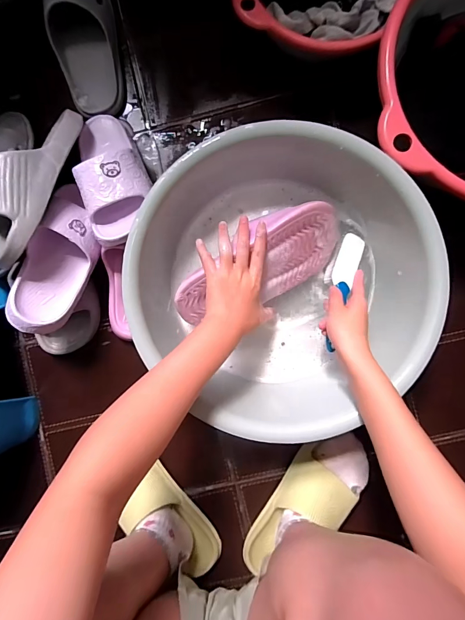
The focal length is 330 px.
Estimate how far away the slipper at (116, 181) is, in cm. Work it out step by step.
Edges: (85, 123), (126, 238)
Real size parallel to the image plane ≈ 18.4 cm
Apparent size = √((126 - 85)² + (238 - 123)²) = 122 px
Depth = focal length · real size / apparent size = 330 · 18.4 / 122 = 49.8 cm
